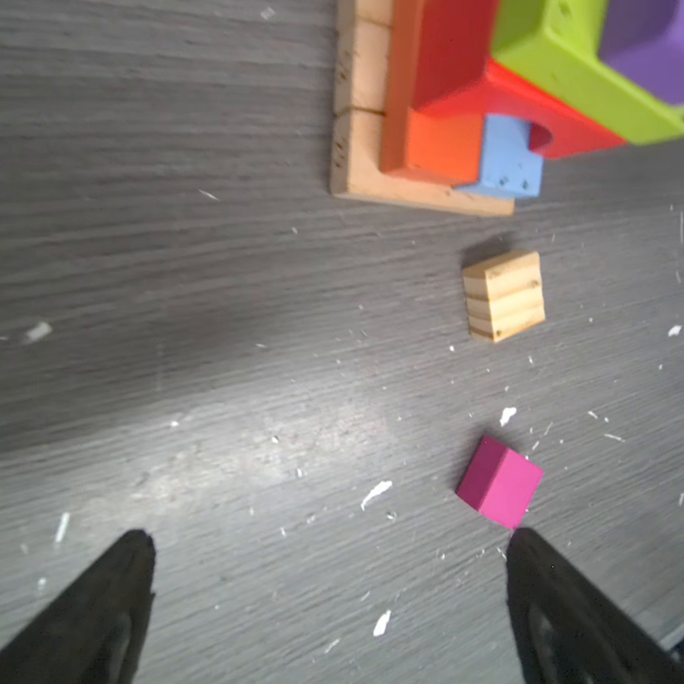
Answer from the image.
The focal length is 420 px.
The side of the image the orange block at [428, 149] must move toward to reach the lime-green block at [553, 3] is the right.
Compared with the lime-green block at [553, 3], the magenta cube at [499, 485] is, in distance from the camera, farther.
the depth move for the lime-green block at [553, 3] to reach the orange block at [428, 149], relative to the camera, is farther
